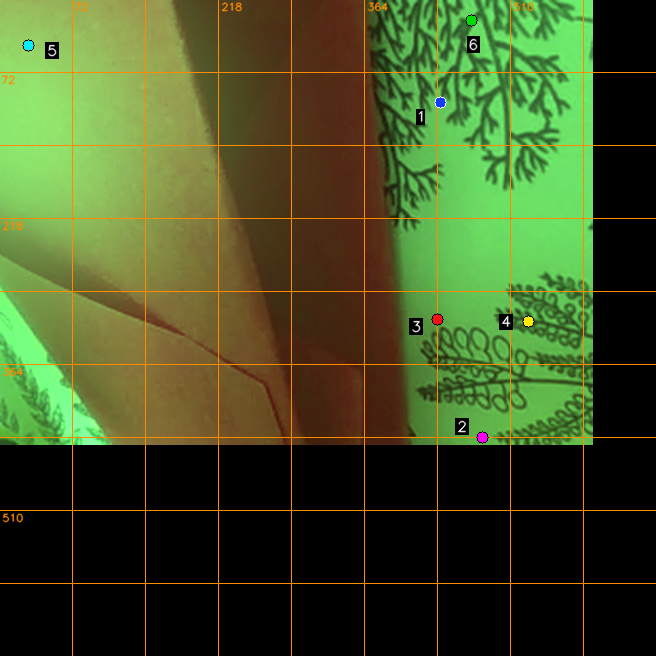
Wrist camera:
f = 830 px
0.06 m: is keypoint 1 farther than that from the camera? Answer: yes
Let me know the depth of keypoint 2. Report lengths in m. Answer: roughly 0.093 m
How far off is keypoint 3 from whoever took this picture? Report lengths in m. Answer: roughly 0.091 m
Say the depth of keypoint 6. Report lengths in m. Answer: roughly 0.075 m
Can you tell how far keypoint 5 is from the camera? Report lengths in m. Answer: roughly 0.108 m
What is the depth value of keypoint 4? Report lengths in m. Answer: roughly 0.083 m
